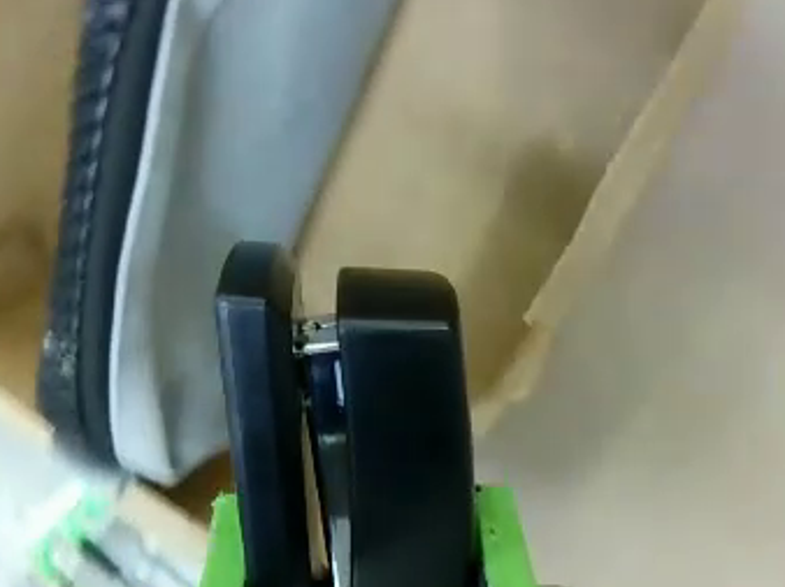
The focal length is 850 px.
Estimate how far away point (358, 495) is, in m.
0.120
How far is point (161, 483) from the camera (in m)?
0.279
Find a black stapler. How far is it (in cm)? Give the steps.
Position in the image: (377, 437)
Edges: (247, 551), (476, 527)
Apparent size = sqrt((476 - 247)^2 + (551 - 527)^2) = 230 px
True size: about 3.4 cm
Distance = focal length * true size / apparent size = 850 * 3.4 / 230 = 12.6 cm
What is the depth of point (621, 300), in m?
0.270
